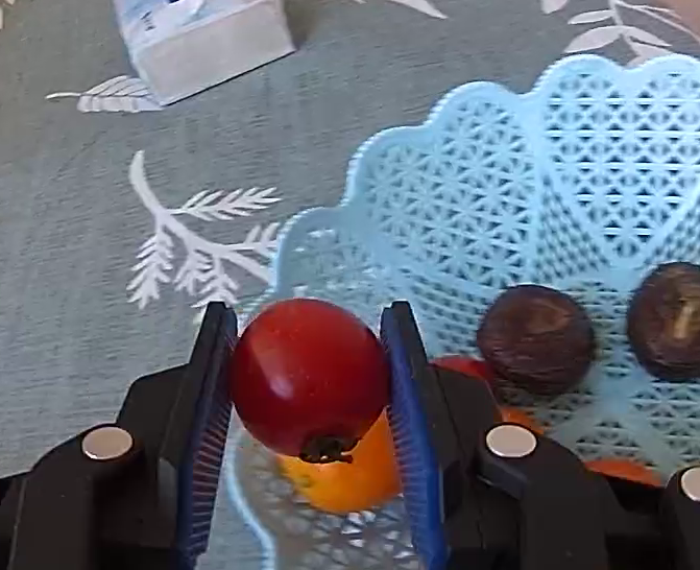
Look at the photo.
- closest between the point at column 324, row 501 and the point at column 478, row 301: point at column 324, row 501
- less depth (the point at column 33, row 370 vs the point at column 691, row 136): point at column 691, row 136
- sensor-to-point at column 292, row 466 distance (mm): 160
